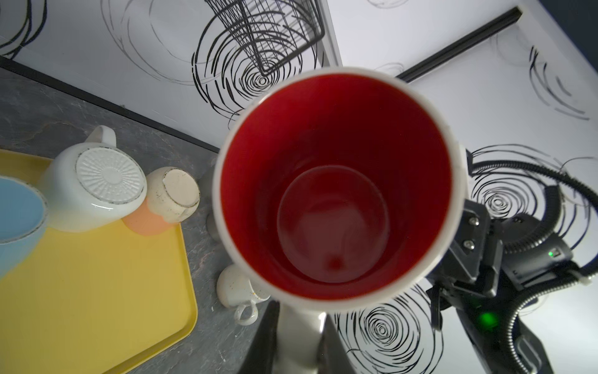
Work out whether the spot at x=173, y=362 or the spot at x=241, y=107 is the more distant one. the spot at x=241, y=107
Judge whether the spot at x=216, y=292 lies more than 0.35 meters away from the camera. yes
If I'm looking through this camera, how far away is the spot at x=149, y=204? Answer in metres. about 0.313 meters
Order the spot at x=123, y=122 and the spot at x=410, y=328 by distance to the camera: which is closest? the spot at x=123, y=122
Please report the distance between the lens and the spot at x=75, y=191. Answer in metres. about 0.225 meters
